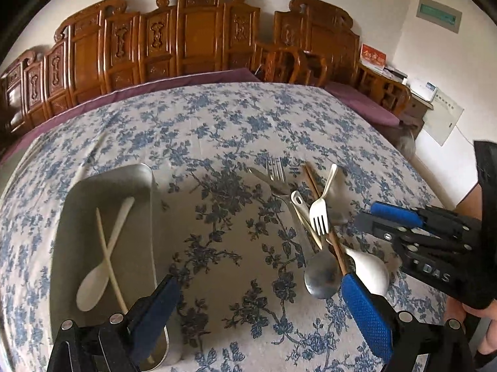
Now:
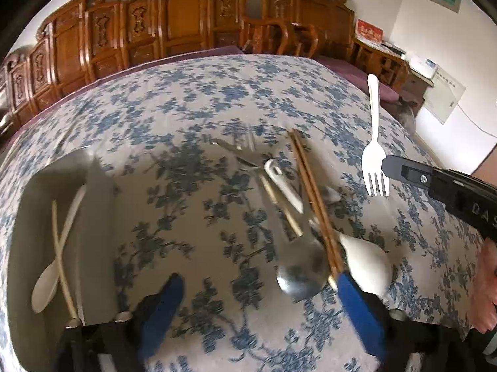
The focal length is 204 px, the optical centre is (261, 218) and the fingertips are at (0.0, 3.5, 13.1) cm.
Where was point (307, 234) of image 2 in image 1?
[327, 248]
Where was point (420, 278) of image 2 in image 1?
[413, 283]
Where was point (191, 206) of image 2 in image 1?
[236, 223]
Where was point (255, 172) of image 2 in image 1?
[286, 199]
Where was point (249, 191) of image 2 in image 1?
[281, 213]
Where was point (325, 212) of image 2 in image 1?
[340, 232]
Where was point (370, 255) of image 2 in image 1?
[373, 264]
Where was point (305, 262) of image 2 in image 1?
[323, 274]
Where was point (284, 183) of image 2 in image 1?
[305, 210]
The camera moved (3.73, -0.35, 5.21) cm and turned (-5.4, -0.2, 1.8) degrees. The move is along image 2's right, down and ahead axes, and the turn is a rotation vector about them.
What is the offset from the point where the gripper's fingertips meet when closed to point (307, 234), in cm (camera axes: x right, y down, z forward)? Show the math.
Match in image 1: (327, 248)
Lens distortion: too large to triangulate
Estimated depth ≈ 17.5 cm
Right of the camera ≈ 4.1 cm
Down from the camera ≈ 1.4 cm
Offset = (right, down, depth) - fingertips = (4.1, 1.4, 17.5) - (0.0, 3.5, 13.1) = (4.1, -2.1, 4.4) cm
If I closed now, would that point be between the fingertips? no
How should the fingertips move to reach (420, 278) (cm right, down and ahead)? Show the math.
Match in image 1: (413, 283)
Lens distortion: too large to triangulate
Estimated depth ≈ 16.8 cm
Right of the camera ≈ 17.7 cm
Down from the camera ≈ 6.7 cm
Offset = (right, down, depth) - fingertips = (17.7, 6.7, 16.8) - (0.0, 3.5, 13.1) = (17.7, 3.2, 3.7) cm
If I closed now, would that point be between the fingertips? no
